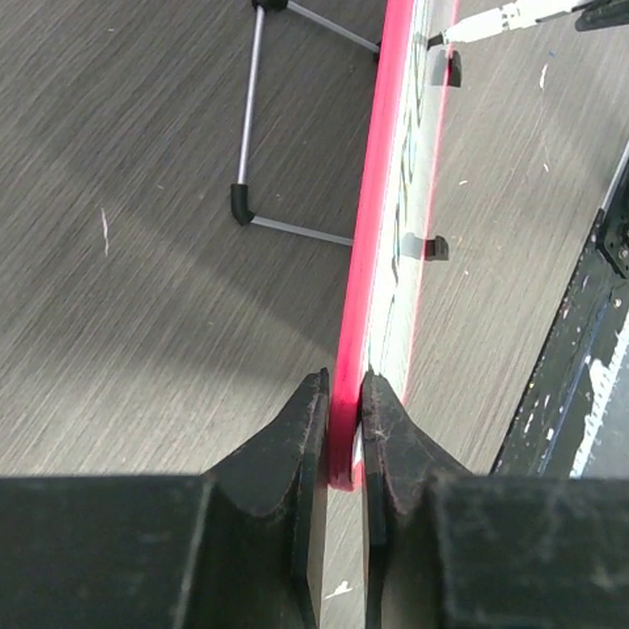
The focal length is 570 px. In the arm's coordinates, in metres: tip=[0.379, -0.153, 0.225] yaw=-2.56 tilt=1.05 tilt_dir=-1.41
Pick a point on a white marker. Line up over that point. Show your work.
White marker: pixel (475, 32)
Going straight down, the gripper lands at: (130, 363)
Gap right in the picture ≈ 0.069 m
Gap up in the picture ≈ 0.123 m
Picture right, in the arm's axes = (cos(yaw), sin(yaw)) = (cos(-2.56), sin(-2.56)) = (-0.836, -0.549)
Picture up, in the arm's axes = (-sin(yaw), cos(yaw)) = (0.549, -0.836)
Move = gap right × picture right + gap up × picture up = 0.069 × (-0.836, -0.549) + 0.123 × (0.549, -0.836) = (0.010, -0.141) m
New position = tip + move = (0.379, -0.153) + (0.010, -0.141) = (0.389, -0.294) m
Distance to move = √(0.010² + (-0.141)²) = 0.141 m
Lined up before moving (within 0.02 m)? 0.141 ≥ 0.02, so no
